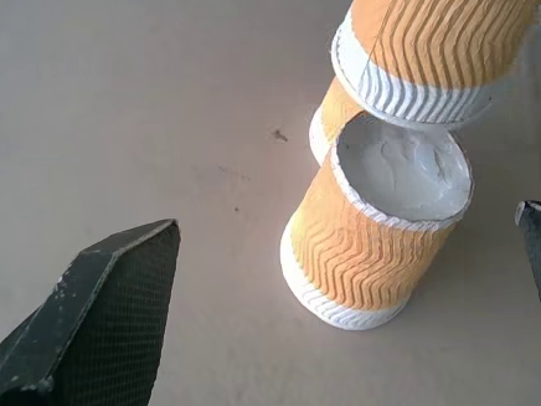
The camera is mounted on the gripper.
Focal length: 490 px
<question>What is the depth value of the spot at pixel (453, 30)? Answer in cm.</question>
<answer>13.6 cm</answer>
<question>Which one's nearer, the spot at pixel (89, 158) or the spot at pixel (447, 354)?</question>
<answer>the spot at pixel (447, 354)</answer>
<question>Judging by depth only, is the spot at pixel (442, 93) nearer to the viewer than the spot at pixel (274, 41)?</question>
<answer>yes</answer>
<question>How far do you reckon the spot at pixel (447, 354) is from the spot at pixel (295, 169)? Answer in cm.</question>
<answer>12.3 cm</answer>
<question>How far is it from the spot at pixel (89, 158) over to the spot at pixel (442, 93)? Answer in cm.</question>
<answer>18.6 cm</answer>
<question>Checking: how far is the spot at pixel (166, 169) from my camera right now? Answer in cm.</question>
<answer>26.3 cm</answer>
